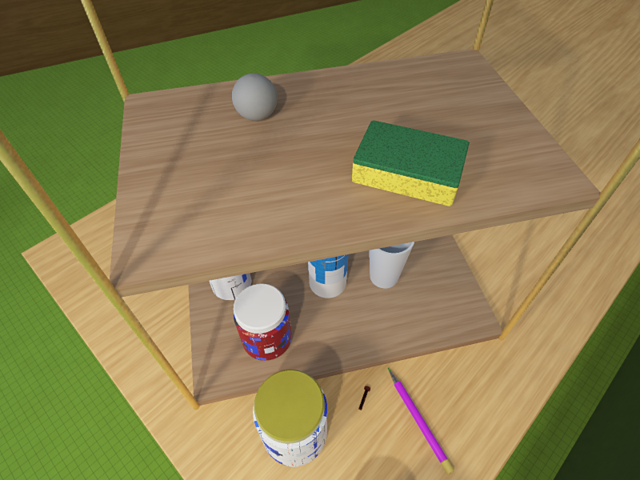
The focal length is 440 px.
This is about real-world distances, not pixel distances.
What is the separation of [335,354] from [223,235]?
312mm

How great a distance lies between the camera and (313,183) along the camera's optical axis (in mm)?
429

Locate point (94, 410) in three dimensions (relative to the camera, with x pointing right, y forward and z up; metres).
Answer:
(-0.672, 1.295, -0.508)

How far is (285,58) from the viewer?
248.8cm

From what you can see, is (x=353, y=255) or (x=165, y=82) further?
(x=165, y=82)

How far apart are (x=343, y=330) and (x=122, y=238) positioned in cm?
36.3

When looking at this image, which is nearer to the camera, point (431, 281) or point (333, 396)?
point (333, 396)

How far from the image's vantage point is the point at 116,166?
76.63 inches

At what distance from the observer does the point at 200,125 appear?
0.49 meters

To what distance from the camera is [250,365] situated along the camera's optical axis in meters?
0.62

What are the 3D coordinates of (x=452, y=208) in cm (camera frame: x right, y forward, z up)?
(12.4, 40.7, 3.0)

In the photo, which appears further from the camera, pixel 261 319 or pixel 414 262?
pixel 414 262

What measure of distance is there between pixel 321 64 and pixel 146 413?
2235mm

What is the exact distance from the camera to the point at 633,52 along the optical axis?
115.0 cm

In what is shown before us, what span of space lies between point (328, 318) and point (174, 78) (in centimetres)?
213.8

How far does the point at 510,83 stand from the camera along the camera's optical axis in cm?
106.7

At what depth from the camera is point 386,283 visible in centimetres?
68.1
